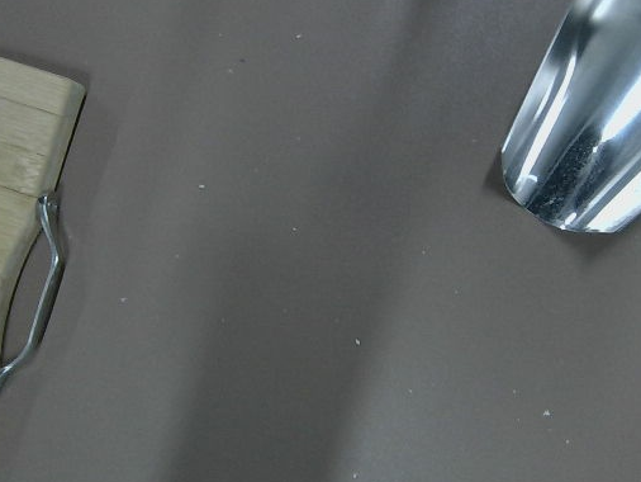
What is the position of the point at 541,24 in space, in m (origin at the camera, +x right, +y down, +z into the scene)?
(0.116, -0.113, 0.298)

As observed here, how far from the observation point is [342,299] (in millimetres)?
311

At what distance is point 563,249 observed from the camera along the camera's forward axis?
0.30 metres

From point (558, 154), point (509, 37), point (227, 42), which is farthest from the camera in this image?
point (227, 42)

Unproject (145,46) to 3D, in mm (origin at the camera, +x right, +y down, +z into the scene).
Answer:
(-97, -107, 326)

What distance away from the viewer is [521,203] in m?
0.29

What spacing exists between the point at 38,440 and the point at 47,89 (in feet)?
0.63

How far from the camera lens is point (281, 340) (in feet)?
1.04

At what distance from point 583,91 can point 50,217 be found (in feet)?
0.92

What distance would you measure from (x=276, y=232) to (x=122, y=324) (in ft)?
0.32

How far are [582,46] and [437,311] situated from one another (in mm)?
147

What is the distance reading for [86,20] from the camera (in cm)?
33.0

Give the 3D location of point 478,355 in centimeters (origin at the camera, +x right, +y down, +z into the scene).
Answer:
(8.2, 6.0, 30.2)

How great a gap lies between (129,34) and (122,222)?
0.10 metres

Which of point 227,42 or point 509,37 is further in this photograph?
point 227,42

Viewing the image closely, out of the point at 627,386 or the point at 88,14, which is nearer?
the point at 627,386

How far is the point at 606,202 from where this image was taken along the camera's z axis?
273 mm

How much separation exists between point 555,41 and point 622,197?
0.08 metres

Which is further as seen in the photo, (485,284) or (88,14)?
(88,14)

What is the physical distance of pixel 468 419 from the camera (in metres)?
0.30

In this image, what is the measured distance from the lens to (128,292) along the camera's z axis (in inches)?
12.88

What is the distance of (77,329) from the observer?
13.03 inches

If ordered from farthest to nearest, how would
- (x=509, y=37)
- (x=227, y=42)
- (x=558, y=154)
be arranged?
(x=227, y=42) → (x=509, y=37) → (x=558, y=154)
